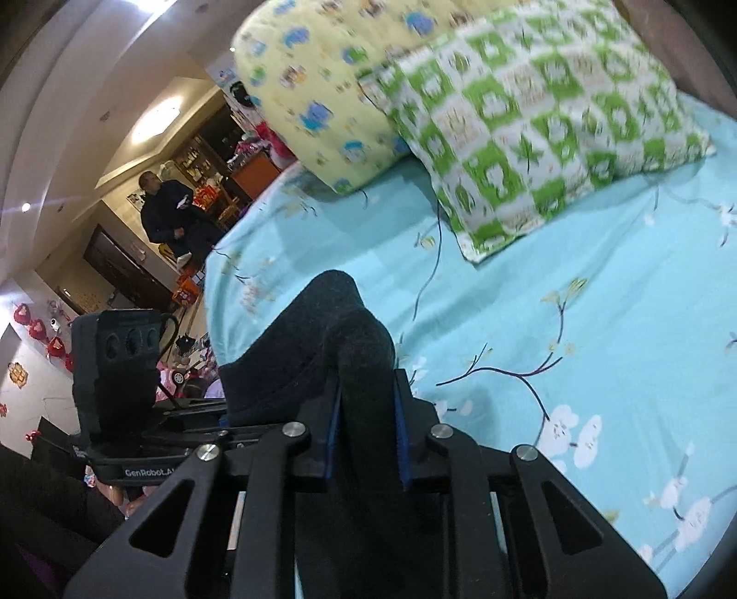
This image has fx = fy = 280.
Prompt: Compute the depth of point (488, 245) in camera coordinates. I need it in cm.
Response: About 21.5 cm.

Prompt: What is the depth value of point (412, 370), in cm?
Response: Roughly 20.1 cm from the viewpoint.

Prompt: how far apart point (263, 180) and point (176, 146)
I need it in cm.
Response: About 362.8 cm.

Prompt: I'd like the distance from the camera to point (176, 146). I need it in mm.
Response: Roughly 3749 mm from the viewpoint.

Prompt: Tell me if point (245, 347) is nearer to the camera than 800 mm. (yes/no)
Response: Yes

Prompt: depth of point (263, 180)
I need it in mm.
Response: Depth: 2122 mm.

